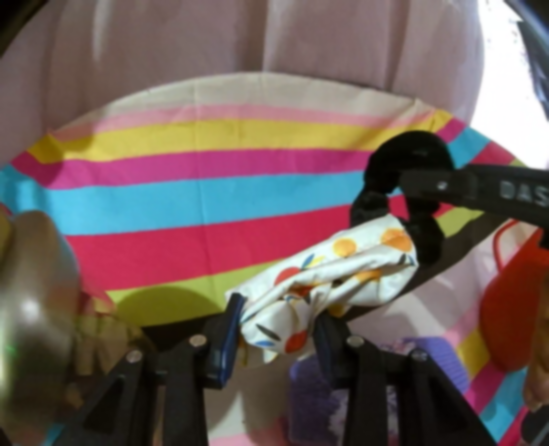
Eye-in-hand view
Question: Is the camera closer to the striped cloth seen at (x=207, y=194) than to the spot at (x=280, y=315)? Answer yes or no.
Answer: No

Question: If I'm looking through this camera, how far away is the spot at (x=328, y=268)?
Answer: 0.099 meters from the camera.

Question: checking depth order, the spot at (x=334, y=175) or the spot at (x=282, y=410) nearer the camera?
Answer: Looks like the spot at (x=282, y=410).

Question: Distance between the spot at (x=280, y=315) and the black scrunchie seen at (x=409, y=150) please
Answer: Just about 0.126 meters.

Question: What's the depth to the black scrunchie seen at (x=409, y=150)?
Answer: It's roughly 0.117 meters from the lens.

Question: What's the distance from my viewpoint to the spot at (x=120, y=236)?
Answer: I'd estimate 0.202 meters.

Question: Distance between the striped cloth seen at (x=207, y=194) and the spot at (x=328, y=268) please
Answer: Estimated: 0.206 meters.

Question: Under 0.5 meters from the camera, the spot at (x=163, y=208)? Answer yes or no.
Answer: Yes

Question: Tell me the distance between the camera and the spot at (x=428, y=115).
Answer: I'd say 0.372 meters.

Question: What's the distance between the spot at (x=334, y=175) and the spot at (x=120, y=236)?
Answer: Close to 0.307 meters.

